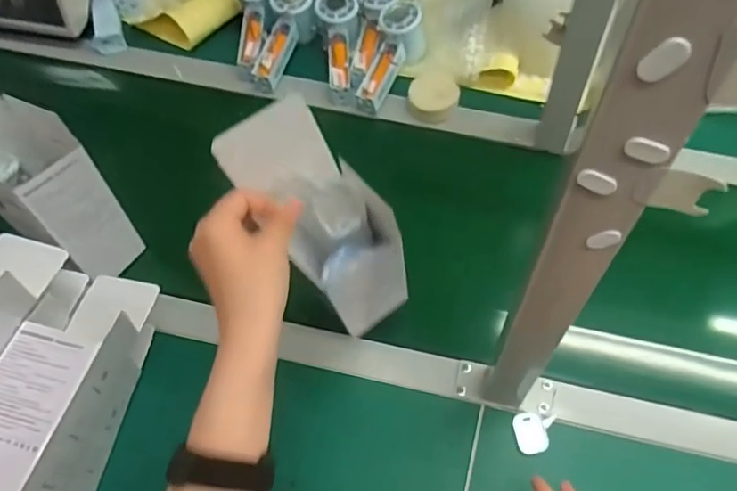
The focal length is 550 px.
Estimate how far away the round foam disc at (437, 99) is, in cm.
72.7
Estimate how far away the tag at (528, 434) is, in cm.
54.9
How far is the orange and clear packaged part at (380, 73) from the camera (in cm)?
73.0
